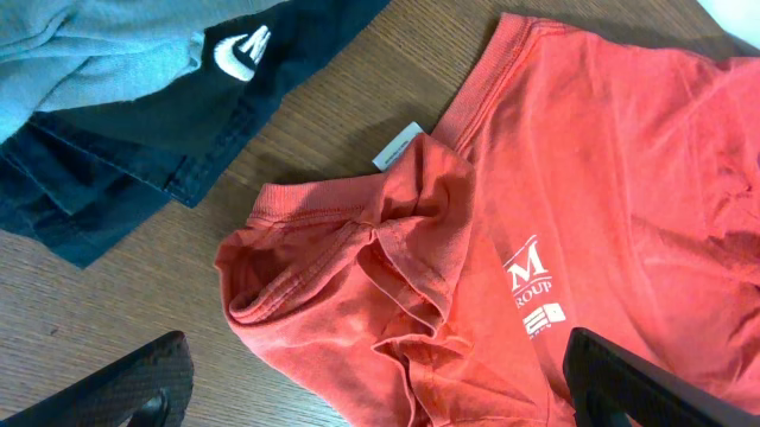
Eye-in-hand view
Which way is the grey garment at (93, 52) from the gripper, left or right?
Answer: left
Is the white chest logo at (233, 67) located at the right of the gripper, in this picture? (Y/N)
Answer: N.
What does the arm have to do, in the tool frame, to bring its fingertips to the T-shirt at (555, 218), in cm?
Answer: 11.6 right, 4.2 down and 15.6 forward
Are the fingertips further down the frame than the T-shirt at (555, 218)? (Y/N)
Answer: Y.
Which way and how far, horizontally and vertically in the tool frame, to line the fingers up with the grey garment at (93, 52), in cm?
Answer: 8.5 left and 6.5 up
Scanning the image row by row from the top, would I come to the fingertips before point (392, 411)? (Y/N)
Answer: Y.
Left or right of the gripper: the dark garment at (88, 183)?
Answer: left
